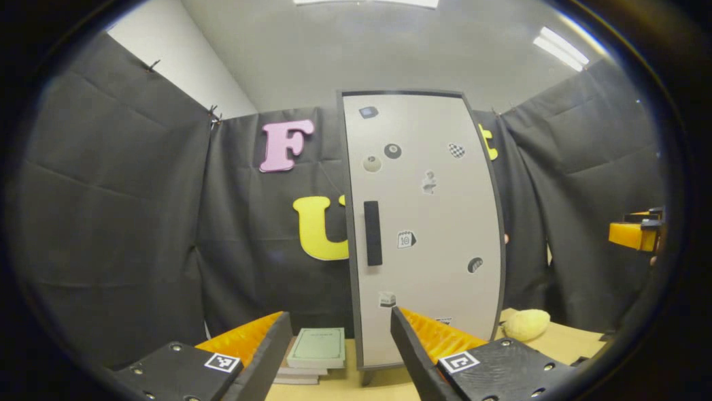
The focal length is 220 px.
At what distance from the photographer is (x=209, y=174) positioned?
970mm

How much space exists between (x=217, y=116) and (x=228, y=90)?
3.302ft

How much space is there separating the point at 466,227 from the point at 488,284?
0.178 meters

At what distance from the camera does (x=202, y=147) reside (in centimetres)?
98.1

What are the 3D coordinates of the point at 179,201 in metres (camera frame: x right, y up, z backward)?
(-0.830, -0.003, -0.780)

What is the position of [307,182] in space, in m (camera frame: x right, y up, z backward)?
(-0.231, 0.101, -1.019)

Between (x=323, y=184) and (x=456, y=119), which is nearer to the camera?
(x=456, y=119)

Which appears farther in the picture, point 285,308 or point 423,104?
point 285,308

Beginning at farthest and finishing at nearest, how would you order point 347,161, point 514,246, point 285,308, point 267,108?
point 267,108, point 514,246, point 285,308, point 347,161

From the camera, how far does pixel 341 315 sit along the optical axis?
83.7 centimetres

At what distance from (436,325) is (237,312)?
3.586 ft

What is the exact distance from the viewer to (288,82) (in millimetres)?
2135

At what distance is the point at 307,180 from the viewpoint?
3.354 feet

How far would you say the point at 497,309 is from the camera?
0.401m

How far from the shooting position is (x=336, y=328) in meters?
0.758

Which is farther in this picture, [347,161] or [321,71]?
[321,71]

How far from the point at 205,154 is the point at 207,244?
0.574 m

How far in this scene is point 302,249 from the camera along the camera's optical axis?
36.27 inches

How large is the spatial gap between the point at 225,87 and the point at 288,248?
2.035 m

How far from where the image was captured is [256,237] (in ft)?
3.033

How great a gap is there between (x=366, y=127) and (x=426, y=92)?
0.268 meters

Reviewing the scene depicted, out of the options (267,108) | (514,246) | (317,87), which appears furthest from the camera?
(267,108)

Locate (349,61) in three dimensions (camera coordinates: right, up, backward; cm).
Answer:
(-4.2, 170.1, -189.8)
